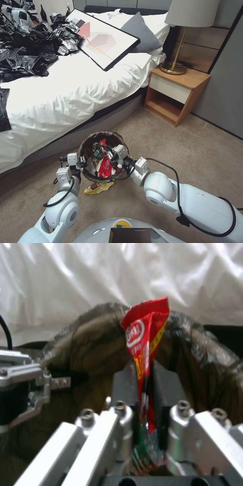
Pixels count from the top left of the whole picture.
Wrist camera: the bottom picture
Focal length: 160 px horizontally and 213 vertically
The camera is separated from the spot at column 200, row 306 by 34 centimetres.
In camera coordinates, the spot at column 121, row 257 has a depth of 35 centimetres.
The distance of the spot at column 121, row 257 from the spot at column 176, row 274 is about 12 centimetres.
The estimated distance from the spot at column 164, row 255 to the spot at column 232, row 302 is 16 centimetres.
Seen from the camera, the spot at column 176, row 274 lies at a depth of 33 centimetres.
